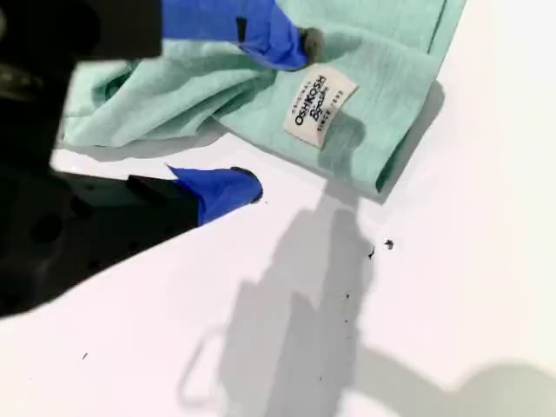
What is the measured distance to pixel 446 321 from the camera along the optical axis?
123 mm

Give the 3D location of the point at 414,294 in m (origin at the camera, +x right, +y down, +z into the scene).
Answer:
(0.041, 0.035, 0.130)

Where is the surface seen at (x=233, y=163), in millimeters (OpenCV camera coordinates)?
(-33, -21, 191)

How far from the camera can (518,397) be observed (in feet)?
0.359

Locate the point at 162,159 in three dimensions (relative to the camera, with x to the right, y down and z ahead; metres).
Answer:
(-0.080, -0.027, 0.223)

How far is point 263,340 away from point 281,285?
0.087 ft

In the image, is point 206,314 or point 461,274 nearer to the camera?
point 461,274

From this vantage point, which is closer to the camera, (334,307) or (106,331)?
(334,307)

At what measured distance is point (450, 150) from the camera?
0.441 feet

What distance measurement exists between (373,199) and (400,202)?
1.0 centimetres

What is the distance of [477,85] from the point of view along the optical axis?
0.135 m

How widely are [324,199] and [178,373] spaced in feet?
0.386

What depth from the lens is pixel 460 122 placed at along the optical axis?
0.135 m

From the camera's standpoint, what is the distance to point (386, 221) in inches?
5.57

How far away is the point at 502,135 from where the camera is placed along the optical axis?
12.7cm

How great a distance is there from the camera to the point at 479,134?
0.131 meters

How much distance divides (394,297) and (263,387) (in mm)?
71

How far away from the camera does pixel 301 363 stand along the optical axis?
14.9 cm

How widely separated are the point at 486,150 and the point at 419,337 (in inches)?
2.87

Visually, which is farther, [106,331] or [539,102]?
[106,331]
